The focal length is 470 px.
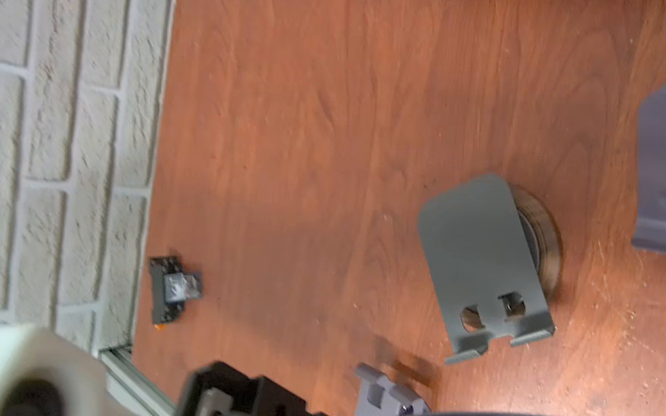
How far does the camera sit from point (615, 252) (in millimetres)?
241

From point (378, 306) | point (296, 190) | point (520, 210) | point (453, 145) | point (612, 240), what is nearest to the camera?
point (612, 240)

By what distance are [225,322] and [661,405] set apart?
0.408 metres

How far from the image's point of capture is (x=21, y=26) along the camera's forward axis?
0.594 m

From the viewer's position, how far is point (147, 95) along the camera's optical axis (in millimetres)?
679

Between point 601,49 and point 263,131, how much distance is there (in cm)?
31.0

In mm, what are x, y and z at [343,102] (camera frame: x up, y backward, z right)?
(79, -401, 13)

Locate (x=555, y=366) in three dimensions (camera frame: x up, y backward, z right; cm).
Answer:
(-9.2, -26.2, 13.7)

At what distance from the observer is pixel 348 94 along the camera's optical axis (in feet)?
1.306

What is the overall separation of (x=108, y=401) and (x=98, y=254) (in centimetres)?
58.1

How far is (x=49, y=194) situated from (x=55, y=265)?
84mm

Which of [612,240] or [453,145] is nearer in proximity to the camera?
[612,240]

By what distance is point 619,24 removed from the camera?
246 millimetres

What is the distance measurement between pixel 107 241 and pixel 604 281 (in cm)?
63.0

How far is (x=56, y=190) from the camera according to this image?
0.646 meters

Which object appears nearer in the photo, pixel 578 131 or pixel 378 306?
pixel 578 131

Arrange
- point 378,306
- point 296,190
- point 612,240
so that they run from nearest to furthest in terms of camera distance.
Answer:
point 612,240 < point 378,306 < point 296,190

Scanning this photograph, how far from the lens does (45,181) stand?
0.638 m

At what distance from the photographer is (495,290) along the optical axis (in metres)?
0.269

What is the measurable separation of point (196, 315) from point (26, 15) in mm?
344

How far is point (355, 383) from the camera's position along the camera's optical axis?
381mm

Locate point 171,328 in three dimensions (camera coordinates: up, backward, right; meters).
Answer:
(-0.133, -0.587, -0.178)

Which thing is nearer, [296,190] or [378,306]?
[378,306]
